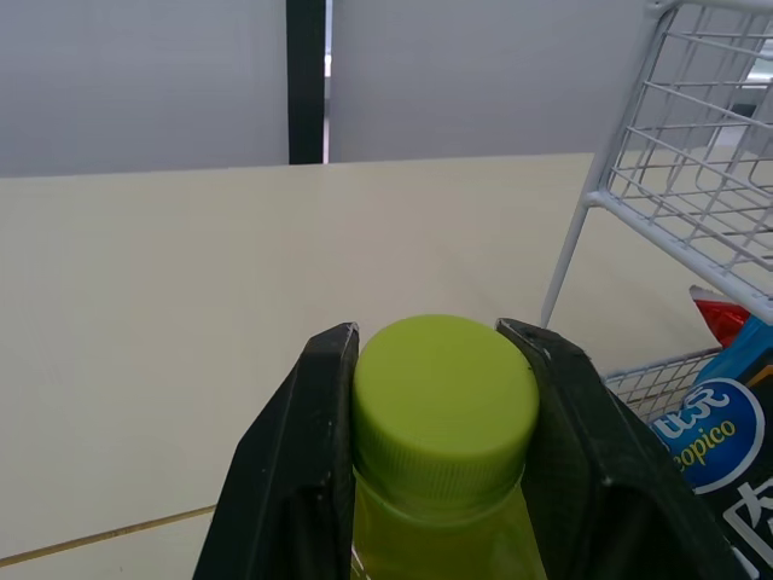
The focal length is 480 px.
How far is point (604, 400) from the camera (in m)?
0.067
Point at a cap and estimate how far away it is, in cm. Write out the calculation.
Location: (447, 395)
Opposite edges: (445, 315), (445, 511)
Size in pixels = 511 - 315 = 196 px
Actual size: about 3.3 cm
Distance = focal length * actual size / size in pixels = 480 * 3.3 / 196 = 8.1 cm
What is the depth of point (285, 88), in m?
0.633
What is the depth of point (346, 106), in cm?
68.8
